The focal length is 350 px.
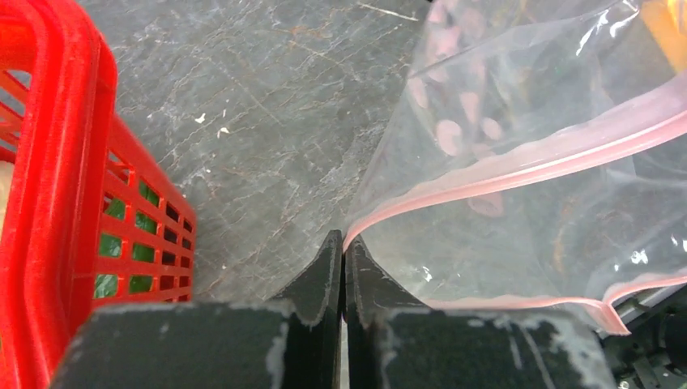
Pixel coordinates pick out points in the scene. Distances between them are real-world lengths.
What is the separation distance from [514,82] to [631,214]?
0.619 ft

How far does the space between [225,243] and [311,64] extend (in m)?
0.198

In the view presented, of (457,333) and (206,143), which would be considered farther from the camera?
(206,143)

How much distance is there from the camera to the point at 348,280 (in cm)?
9.4

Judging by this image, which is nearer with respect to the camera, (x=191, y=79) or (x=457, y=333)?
(x=457, y=333)

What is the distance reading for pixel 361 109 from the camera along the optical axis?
0.359m

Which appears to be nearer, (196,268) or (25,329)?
(25,329)

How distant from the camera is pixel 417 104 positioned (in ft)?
1.232

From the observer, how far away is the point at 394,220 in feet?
1.138

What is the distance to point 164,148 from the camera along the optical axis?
32.5 cm

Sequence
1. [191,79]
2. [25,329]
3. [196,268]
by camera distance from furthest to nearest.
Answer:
[191,79], [196,268], [25,329]

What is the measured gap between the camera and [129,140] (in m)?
0.153

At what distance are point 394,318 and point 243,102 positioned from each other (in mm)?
344

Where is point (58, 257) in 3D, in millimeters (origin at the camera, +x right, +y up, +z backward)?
(-70, -15, -84)

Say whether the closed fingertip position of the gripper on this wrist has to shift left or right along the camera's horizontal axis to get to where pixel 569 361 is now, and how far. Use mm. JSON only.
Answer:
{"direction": "right", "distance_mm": 21}

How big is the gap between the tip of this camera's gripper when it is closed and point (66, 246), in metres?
0.093

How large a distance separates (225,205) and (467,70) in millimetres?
294

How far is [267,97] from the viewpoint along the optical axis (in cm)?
34.7

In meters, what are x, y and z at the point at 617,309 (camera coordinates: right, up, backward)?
(0.282, -0.119, -0.363)

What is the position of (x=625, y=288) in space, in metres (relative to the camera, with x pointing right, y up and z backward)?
(0.285, -0.095, -0.357)

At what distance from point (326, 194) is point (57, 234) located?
259 millimetres

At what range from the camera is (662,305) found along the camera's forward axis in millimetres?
362

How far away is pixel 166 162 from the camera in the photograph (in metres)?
0.323

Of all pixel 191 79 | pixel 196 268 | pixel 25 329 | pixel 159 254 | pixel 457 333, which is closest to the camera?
pixel 457 333

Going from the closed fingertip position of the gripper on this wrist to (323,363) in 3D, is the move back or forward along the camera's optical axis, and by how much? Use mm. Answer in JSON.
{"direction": "back", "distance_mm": 95}

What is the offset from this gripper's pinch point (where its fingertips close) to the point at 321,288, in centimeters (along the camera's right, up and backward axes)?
(-0.5, -0.4, 6.3)

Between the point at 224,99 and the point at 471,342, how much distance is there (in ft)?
1.160
